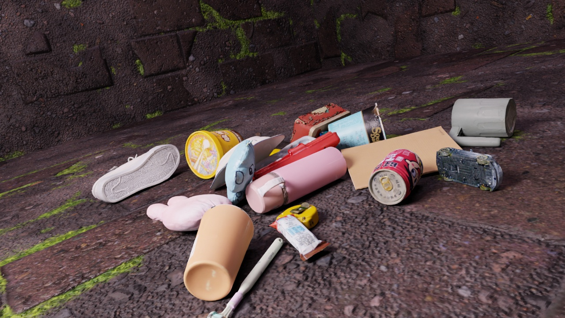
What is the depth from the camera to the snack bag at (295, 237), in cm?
56.6
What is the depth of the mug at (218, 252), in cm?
53.0
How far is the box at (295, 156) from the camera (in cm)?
85.8
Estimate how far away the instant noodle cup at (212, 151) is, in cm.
102.2
